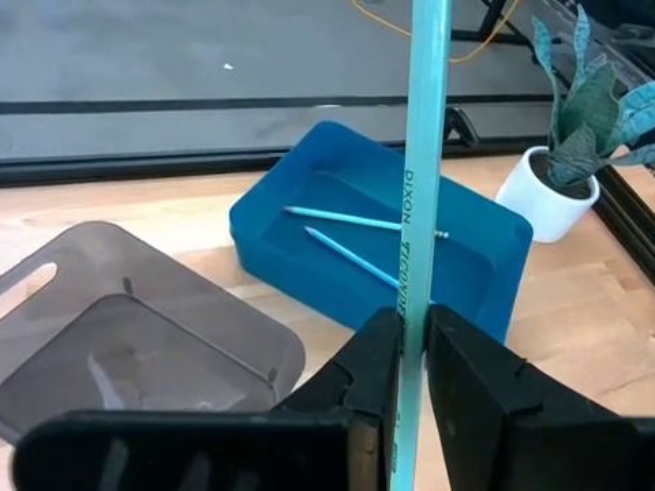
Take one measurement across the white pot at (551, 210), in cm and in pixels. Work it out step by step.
Physical span ~ 9.7 cm
Opposite edges: (517, 164), (576, 220)
Span in the image = sqrt((576 - 517)**2 + (220 - 164)**2) = 81 px
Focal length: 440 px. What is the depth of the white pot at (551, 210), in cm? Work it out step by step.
Distance = focal length * physical span / span in the image = 440 * 9.7 / 81 = 52.7 cm
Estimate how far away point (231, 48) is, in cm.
229.2
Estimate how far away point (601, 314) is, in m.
0.50
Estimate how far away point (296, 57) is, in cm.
237.8
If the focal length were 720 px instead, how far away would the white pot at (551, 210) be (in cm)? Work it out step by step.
Distance = focal length * physical span / span in the image = 720 * 9.7 / 81 = 86.2 cm
